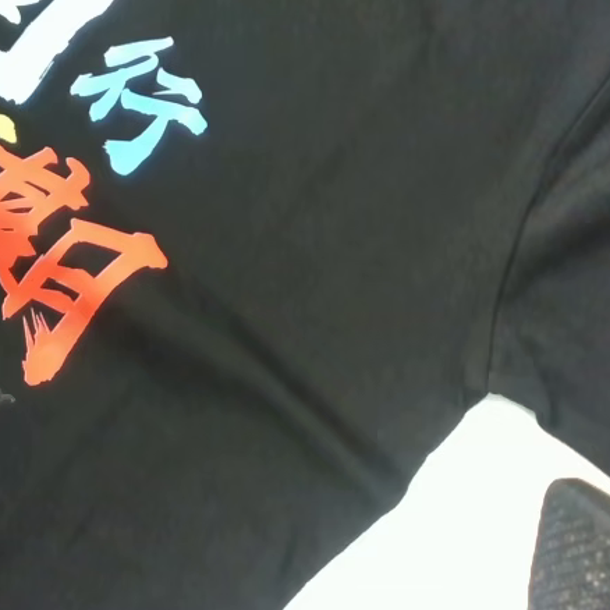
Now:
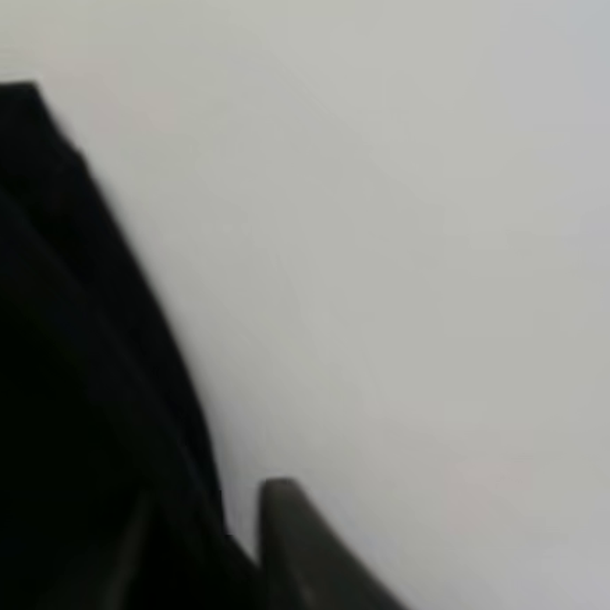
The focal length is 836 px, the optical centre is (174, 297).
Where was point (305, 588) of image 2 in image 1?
on the gripper
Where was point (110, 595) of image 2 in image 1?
on the gripper
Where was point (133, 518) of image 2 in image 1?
on the gripper
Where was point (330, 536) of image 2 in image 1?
on the gripper
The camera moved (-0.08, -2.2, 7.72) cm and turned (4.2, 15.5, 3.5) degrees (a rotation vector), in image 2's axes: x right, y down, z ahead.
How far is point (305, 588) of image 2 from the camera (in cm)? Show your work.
Match in image 1: it moves with the camera, so can't triangulate
Estimated depth ≈ 9.3 cm
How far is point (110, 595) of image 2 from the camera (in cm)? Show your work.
Match in image 1: it moves with the camera, so can't triangulate
Estimated depth ≈ 8.8 cm
